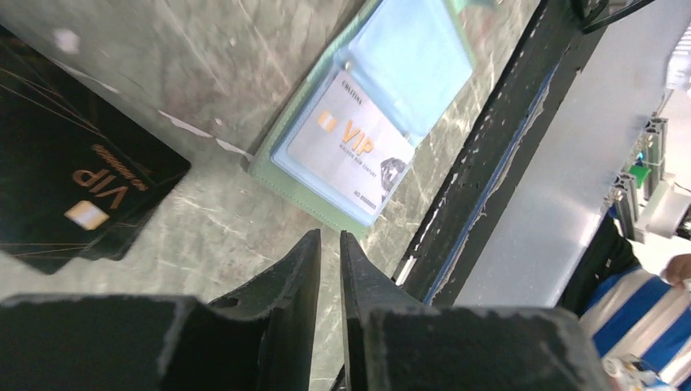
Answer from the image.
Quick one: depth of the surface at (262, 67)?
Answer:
17.1 cm.
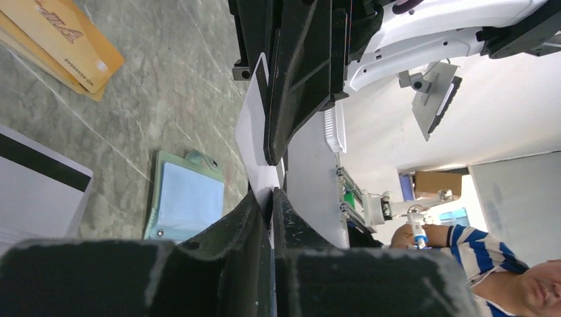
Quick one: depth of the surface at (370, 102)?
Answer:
141.0 cm.
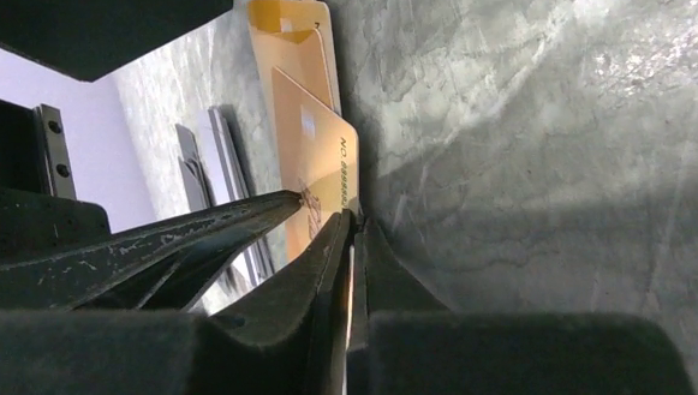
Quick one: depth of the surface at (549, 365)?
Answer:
3.1 cm.
